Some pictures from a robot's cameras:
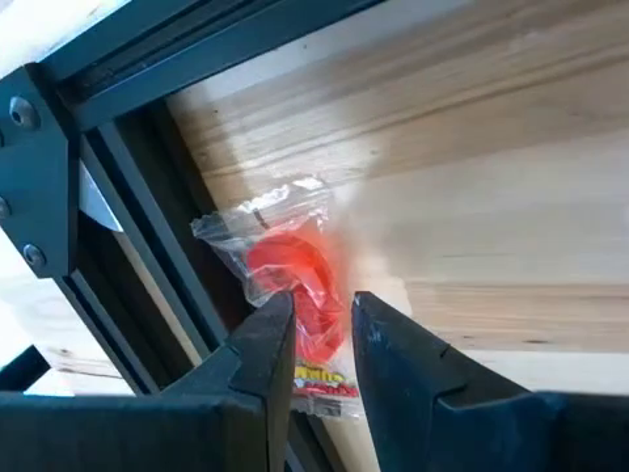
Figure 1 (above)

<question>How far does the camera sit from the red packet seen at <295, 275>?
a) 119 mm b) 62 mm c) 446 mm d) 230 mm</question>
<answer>a)</answer>
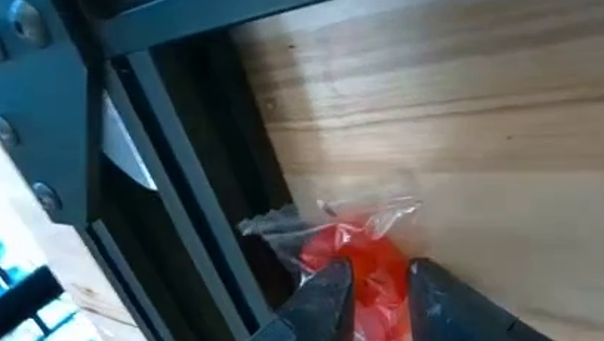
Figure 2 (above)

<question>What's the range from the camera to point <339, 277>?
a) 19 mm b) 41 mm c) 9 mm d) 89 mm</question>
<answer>d)</answer>
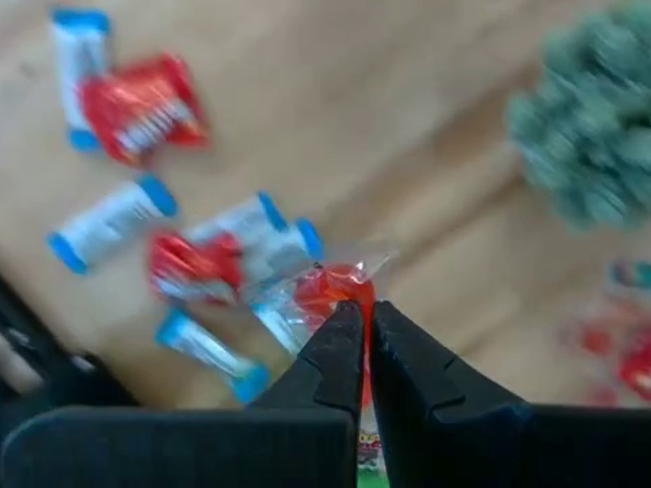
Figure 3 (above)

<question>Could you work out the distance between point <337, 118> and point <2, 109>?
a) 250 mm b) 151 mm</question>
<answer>a)</answer>
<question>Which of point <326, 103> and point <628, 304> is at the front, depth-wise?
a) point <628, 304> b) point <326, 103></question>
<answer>b)</answer>
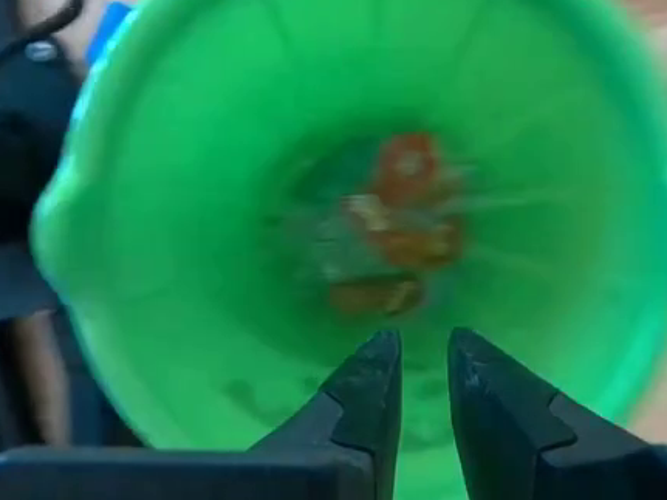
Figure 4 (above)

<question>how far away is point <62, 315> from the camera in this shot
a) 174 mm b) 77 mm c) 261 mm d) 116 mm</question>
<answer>c)</answer>
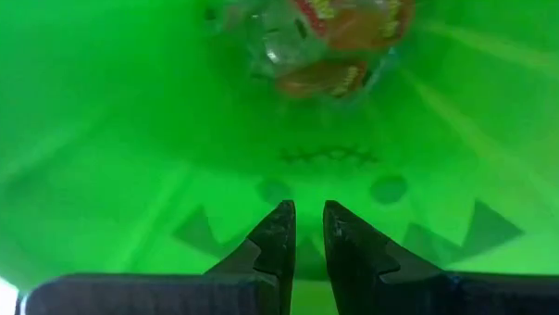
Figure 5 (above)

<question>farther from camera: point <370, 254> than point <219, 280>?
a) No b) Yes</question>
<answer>b)</answer>
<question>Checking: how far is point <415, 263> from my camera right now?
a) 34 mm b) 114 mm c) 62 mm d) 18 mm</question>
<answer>c)</answer>
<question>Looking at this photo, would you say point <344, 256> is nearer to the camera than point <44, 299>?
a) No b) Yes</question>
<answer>a)</answer>
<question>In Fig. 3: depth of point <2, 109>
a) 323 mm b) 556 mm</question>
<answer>a)</answer>
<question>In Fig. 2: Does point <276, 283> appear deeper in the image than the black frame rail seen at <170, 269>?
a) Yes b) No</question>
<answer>b)</answer>
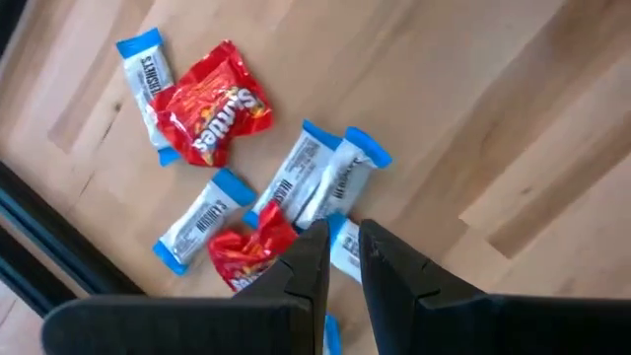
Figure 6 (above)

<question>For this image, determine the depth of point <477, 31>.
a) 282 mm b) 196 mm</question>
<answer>b)</answer>
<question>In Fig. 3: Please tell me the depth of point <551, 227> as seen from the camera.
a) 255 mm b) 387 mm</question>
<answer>b)</answer>
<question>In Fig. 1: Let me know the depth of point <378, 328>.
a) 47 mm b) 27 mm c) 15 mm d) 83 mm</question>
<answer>d)</answer>
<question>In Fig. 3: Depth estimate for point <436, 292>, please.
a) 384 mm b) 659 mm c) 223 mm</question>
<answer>a)</answer>
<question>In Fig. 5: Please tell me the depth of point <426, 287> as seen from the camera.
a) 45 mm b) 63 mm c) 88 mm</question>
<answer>a)</answer>
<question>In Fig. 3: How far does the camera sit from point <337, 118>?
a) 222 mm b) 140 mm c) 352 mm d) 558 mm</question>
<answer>c)</answer>
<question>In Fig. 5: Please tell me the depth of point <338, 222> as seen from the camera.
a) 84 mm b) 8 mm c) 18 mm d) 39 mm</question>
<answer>a)</answer>
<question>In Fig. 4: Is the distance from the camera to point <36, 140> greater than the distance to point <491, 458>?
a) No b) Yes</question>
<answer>b)</answer>
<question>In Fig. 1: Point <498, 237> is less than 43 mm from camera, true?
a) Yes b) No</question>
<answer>b)</answer>
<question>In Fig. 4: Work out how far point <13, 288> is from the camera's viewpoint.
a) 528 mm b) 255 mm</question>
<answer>b)</answer>
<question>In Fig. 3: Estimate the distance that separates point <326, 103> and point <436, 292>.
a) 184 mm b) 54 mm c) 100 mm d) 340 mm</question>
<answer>a)</answer>
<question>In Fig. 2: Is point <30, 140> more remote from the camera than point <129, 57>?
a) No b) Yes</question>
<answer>b)</answer>
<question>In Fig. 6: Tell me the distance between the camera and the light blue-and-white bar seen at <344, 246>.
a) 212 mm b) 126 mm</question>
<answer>a)</answer>
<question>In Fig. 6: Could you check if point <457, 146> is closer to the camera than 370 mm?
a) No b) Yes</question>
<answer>b)</answer>
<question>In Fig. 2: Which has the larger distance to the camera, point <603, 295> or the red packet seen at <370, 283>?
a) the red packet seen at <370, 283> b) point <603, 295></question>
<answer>a)</answer>
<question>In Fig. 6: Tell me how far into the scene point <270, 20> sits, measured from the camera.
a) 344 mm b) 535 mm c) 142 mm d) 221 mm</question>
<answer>d)</answer>
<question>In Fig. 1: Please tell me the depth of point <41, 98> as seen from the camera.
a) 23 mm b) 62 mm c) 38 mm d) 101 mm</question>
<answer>d)</answer>
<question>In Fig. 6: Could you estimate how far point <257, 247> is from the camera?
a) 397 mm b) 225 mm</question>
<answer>b)</answer>
